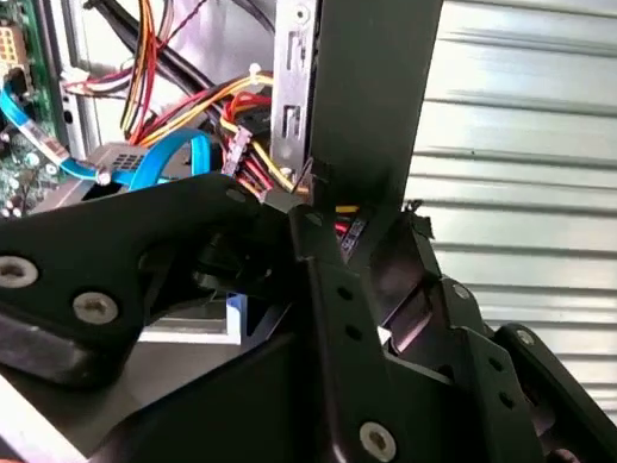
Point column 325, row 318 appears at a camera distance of 8.2 centimetres.
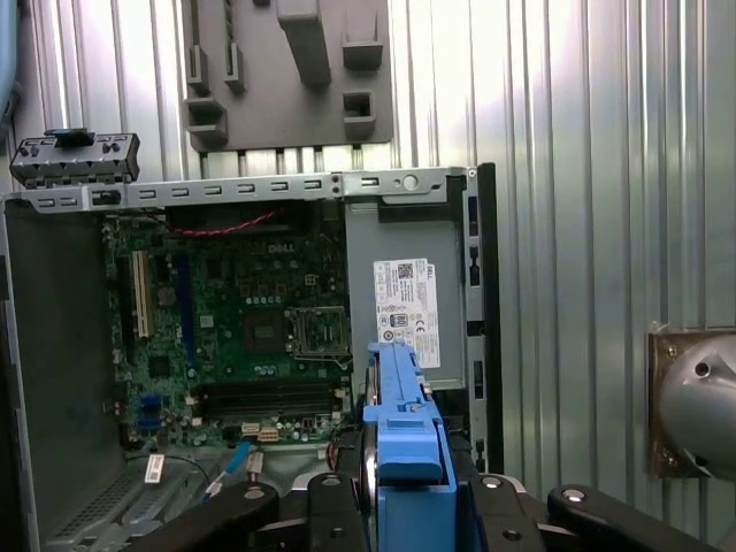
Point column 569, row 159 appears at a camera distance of 46.9 centimetres.
